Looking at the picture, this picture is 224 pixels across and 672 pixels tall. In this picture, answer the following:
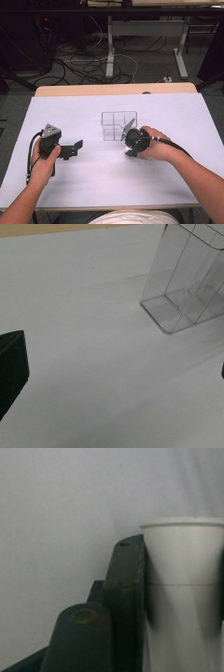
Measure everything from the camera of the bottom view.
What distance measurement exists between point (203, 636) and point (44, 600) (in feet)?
0.185

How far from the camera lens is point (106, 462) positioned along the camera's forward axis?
11.3 centimetres

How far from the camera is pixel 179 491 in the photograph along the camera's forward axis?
0.111 metres

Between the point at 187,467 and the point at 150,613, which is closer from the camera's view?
the point at 150,613

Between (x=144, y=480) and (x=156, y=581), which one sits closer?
(x=156, y=581)

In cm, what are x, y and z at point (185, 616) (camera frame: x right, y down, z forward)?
(1.7, 1.3, 7.6)

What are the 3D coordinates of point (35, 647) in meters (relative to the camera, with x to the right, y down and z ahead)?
(-0.024, 0.028, 0.112)

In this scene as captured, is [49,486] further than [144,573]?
Yes

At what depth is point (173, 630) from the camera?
78mm

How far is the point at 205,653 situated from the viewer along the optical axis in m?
0.076

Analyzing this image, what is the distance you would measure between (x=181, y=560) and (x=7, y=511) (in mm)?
65

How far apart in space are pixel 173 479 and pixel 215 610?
0.053 m

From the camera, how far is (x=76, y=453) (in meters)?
0.113

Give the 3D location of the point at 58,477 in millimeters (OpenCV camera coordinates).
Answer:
(-18, -28, 113)

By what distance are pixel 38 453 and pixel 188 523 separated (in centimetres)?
6.3

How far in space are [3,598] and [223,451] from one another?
9.0 centimetres

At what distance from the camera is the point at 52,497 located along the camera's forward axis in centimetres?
11.3

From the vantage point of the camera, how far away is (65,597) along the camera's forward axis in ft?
0.366

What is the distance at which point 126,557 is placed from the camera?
8.1cm

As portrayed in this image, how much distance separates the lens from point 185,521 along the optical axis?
0.250 feet

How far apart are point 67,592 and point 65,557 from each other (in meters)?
0.011
